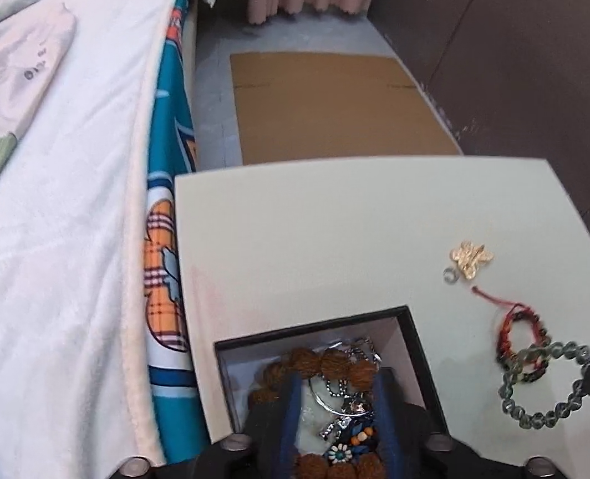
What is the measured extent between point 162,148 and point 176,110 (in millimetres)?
106

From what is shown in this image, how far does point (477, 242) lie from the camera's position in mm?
275

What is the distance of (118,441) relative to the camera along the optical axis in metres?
0.164

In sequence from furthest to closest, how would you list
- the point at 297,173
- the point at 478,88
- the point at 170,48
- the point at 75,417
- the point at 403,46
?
1. the point at 403,46
2. the point at 478,88
3. the point at 170,48
4. the point at 297,173
5. the point at 75,417

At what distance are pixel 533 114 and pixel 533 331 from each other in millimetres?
743

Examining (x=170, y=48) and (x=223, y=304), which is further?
(x=170, y=48)

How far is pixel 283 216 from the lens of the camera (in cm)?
26.4

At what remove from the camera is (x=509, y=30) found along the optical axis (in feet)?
2.282

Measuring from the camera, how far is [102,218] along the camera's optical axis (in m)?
0.242

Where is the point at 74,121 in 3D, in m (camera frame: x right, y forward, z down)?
(-0.241, 0.300, -0.136)

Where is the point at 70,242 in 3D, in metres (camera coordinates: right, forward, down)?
(-0.178, 0.229, -0.004)

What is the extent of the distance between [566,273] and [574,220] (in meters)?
0.091

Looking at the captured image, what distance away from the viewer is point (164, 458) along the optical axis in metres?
0.167

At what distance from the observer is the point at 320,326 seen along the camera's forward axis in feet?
0.542

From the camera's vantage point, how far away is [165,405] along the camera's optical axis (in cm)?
18.7

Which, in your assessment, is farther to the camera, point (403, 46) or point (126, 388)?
point (403, 46)

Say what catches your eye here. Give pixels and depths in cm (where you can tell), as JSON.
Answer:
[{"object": "black box", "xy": [417, 354], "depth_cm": 16.4}, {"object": "table", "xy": [334, 214], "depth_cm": 27.0}, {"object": "brown bracelet", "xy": [327, 363]}]

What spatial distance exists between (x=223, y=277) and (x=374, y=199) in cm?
14.1
